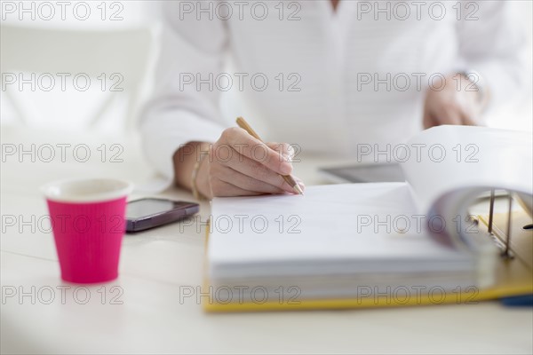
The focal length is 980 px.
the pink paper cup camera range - 860 mm
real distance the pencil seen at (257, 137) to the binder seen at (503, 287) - 315 mm
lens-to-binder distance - 829 mm
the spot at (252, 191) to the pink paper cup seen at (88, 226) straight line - 212 mm
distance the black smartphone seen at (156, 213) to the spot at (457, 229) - 358 mm
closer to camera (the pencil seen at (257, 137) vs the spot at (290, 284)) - the spot at (290, 284)
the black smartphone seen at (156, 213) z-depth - 1056 mm
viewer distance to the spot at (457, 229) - 832 mm
